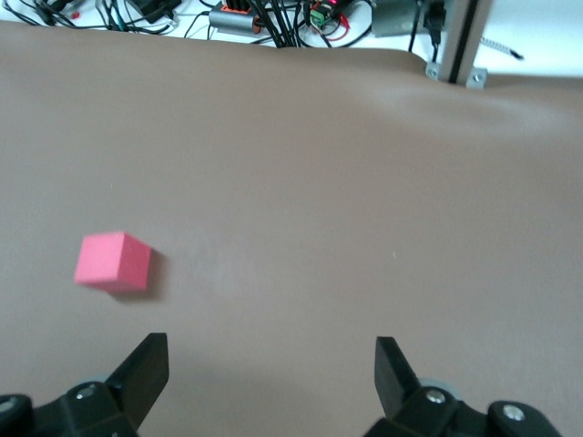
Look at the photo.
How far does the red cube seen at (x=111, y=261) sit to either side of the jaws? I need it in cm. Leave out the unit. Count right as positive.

-20.6

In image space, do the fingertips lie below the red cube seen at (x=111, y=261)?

yes

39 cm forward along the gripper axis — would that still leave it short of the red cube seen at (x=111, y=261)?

no

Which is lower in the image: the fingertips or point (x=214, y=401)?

point (x=214, y=401)

